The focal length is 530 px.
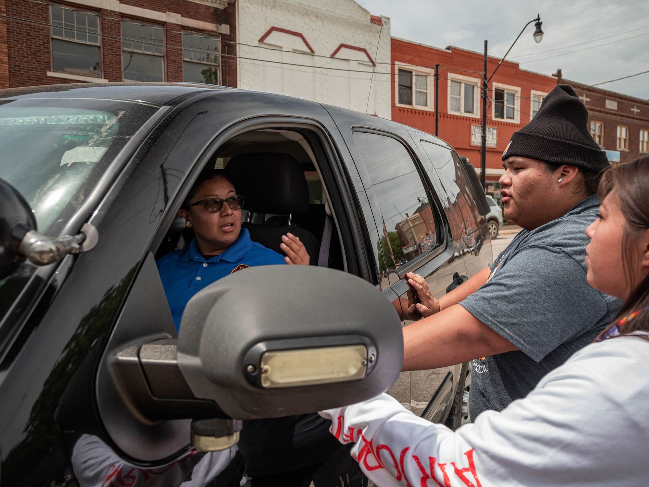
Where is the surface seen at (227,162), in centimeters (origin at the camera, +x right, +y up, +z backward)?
(-54, 46, -296)

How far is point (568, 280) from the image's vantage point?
155 cm

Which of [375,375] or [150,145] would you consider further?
[150,145]

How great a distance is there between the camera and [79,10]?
14.3m

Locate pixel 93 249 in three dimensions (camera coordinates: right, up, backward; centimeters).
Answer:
(-43, -1, -98)

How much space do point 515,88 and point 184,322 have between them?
29048 millimetres

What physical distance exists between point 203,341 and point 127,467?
12.2 inches

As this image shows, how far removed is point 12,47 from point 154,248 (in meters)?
15.1

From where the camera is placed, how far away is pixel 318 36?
18.9 meters

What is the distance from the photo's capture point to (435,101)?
21911 millimetres

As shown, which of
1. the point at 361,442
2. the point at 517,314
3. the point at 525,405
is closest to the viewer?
the point at 525,405

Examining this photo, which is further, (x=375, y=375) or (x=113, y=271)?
(x=113, y=271)

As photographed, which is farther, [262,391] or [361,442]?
[361,442]

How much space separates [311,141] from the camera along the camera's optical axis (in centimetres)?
201

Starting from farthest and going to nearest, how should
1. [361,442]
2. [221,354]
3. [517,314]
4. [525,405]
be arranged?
[517,314]
[361,442]
[525,405]
[221,354]

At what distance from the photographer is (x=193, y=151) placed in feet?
4.05

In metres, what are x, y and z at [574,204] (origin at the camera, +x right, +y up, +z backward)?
(0.91, 0.14, -1.92)

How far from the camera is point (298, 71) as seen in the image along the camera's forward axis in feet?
60.2

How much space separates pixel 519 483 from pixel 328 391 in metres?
0.38

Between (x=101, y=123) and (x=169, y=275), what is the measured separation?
1159 mm

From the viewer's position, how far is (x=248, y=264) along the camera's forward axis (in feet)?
7.68

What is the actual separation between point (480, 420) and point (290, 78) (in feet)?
59.9

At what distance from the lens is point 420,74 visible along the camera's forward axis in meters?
22.5
